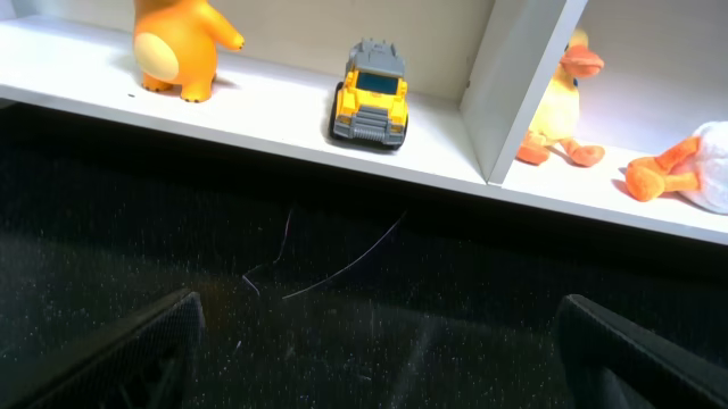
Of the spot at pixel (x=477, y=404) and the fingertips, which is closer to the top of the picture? The fingertips.
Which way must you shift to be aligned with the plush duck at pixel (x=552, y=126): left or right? Right.
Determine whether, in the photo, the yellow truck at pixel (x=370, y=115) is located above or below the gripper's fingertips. Above.
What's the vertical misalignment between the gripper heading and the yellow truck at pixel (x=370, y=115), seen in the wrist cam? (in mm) Up: 9 millimeters.
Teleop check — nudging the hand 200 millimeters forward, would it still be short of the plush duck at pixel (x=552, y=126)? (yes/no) Yes.
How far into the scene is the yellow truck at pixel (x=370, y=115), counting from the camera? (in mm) Around 285 millimeters.
